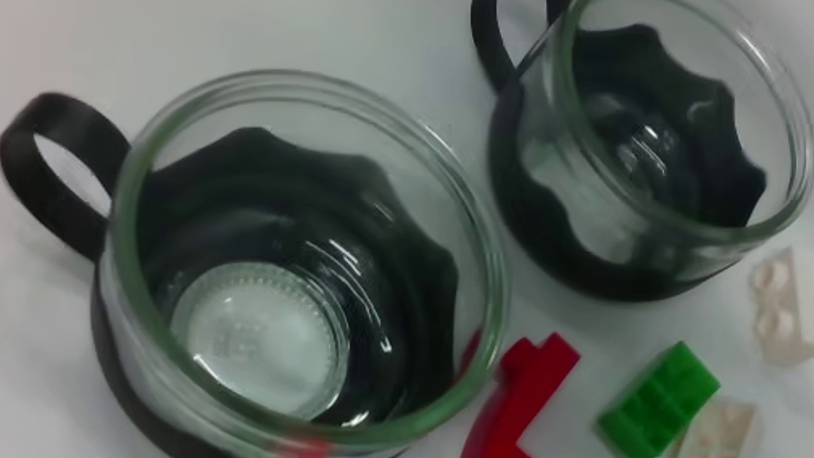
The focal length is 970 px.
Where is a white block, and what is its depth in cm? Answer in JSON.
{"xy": [785, 281], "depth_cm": 29.4}
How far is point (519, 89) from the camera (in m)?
0.243
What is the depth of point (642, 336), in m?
0.267
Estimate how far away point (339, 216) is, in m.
0.218
